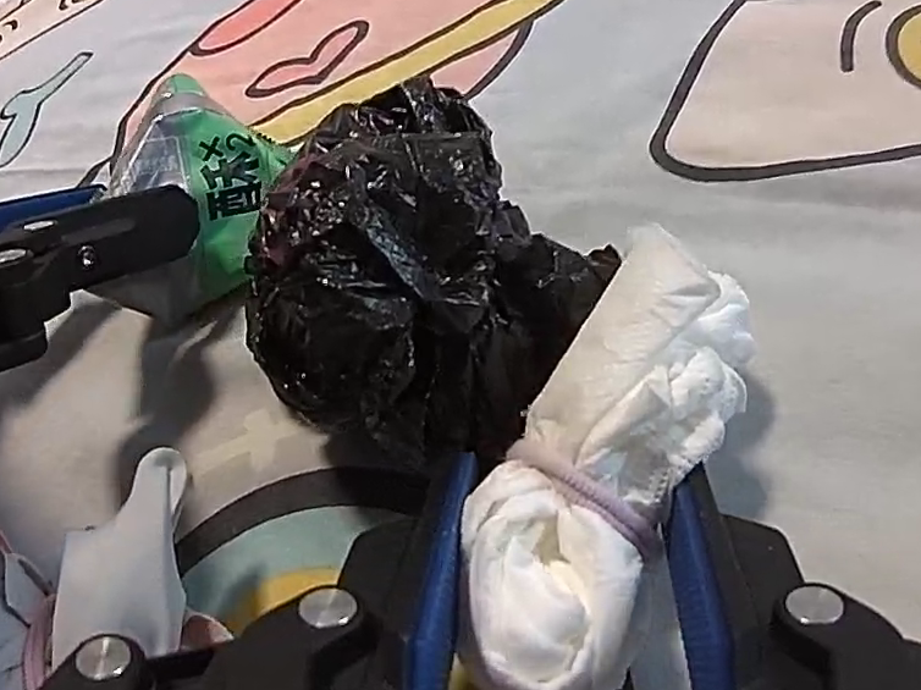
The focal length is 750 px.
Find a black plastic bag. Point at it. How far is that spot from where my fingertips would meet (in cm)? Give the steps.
Where the fingertips would meet: at (577, 479), depth ≈ 12.9 cm
Black plastic bag: at (412, 313), depth ≈ 11.6 cm
Ahead = object depth − fingertip depth = 11.6 − 12.9 = -1.3 cm
Right of the fingertips ≈ -2.6 cm
Down from the fingertips ≈ -3.0 cm
Distance = √(ahead² + right² + down²) = √((-1.3)² + (-2.6)² + (-3.0)²) = 4.2 cm
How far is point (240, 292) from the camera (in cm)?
18.6
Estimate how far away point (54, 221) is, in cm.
13.3
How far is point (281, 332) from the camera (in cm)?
11.8
